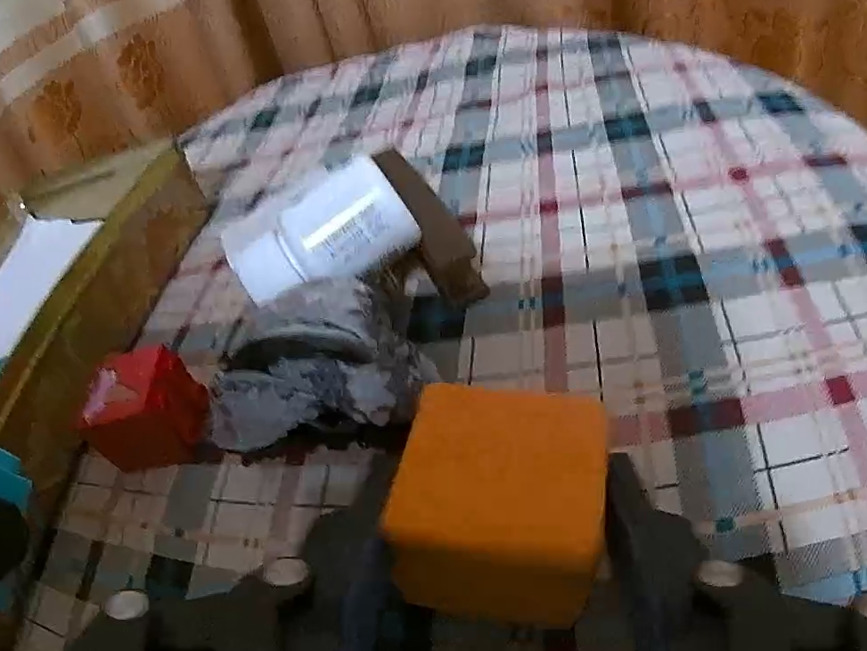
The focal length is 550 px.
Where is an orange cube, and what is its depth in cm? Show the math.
Position in the image: (493, 518)
Opposite edges: (389, 495), (603, 515)
Size in pixels = √((603 − 389)² + (515 − 495)²) = 215 px
True size ≈ 3.9 cm
Depth = focal length × true size / size in pixels = 550 × 3.9 / 215 = 10.0 cm
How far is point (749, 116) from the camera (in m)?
0.228
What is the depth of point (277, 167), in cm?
31.0
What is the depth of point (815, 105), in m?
0.226
